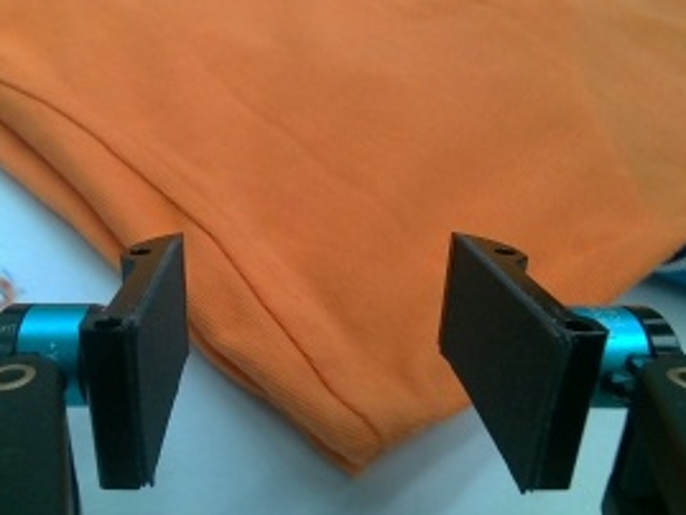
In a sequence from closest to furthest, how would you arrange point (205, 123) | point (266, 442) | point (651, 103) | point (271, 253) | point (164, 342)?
point (164, 342) < point (266, 442) < point (271, 253) < point (205, 123) < point (651, 103)

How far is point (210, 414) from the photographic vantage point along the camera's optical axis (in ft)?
0.417

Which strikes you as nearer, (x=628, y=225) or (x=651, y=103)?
(x=628, y=225)

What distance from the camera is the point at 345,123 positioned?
0.603ft

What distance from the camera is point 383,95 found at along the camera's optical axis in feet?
0.644

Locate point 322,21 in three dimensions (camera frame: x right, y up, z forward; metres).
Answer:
(-0.009, 0.095, 0.225)

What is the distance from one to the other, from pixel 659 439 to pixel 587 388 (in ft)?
0.036

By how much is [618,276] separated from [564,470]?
4.05 inches

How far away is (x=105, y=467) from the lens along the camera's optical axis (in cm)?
7.4

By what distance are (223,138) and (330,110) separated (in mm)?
39

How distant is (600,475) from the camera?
0.466 ft

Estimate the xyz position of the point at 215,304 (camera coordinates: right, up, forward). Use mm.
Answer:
(-32, -12, 136)

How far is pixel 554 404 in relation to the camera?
77mm

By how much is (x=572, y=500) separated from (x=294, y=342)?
0.246 feet

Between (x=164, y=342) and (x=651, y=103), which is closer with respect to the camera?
(x=164, y=342)

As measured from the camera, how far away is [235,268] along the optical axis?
0.142 meters

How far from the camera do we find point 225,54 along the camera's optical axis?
0.640 feet

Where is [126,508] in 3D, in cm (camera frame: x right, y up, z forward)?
(-4.6, -5.3, 11.0)

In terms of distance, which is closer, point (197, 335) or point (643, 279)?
point (197, 335)

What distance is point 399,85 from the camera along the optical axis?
20.1 cm

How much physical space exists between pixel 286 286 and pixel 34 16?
5.42 inches

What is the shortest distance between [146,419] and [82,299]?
0.243ft

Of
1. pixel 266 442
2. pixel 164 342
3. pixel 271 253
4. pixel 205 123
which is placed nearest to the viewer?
pixel 164 342
